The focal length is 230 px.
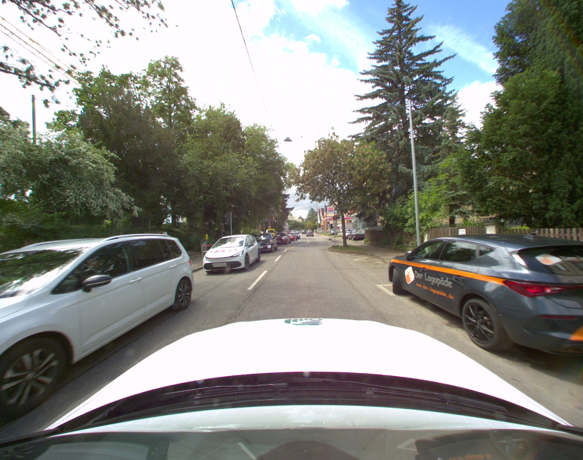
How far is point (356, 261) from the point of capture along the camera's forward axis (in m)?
10.9

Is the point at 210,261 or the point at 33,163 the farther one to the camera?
the point at 33,163

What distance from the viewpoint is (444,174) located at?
412 inches

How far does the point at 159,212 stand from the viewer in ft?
52.3

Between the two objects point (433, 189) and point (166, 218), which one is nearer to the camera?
point (433, 189)

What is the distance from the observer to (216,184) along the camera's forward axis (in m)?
18.9

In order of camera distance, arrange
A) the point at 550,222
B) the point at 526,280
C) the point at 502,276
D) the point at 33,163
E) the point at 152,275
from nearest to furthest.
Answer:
the point at 526,280
the point at 502,276
the point at 152,275
the point at 550,222
the point at 33,163

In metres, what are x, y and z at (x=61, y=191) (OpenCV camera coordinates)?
(-10.52, -1.77, 11.16)

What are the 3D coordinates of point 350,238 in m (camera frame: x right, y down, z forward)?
(8.06, 1.18, 31.58)

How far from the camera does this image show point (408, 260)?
15.9 ft

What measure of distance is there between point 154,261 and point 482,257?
5147 mm

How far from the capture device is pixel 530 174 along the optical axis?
6.10 meters

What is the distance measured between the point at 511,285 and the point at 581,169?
223 inches

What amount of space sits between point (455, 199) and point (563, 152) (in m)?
7.46

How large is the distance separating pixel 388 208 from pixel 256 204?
20850 mm

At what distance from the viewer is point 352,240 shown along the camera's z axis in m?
29.5

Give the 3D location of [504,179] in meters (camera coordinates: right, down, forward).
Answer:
(5.77, -1.34, 6.11)

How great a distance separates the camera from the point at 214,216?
86.0ft

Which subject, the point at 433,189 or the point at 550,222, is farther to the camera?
the point at 433,189

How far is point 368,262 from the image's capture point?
10814 mm

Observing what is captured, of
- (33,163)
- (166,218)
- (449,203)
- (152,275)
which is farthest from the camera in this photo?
(166,218)

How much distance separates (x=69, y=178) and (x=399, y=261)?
46.4 feet

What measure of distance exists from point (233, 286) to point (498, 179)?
25.9ft
